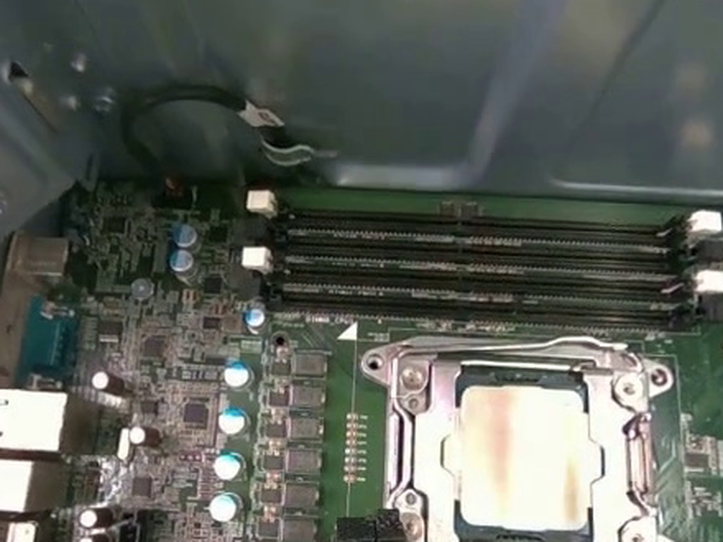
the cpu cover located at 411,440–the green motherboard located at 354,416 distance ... 2.0cm
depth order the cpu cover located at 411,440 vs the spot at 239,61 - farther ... the cpu cover located at 411,440
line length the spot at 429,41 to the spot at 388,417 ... 11.4cm
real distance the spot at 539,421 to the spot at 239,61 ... 13.9cm
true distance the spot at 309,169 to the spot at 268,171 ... 1.4cm
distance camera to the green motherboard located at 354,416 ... 21.2cm
